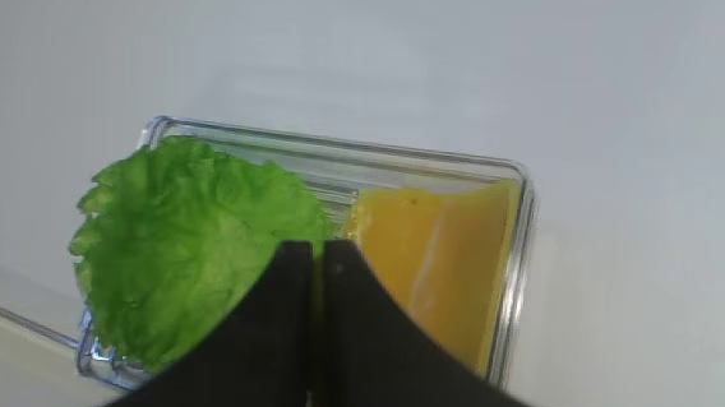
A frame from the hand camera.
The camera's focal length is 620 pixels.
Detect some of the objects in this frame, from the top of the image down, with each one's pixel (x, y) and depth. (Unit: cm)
- clear plastic tray: [336, 170], 32.5 cm
- green lettuce: [175, 234], 32.6 cm
- yellow cheese slice: [442, 258], 27.1 cm

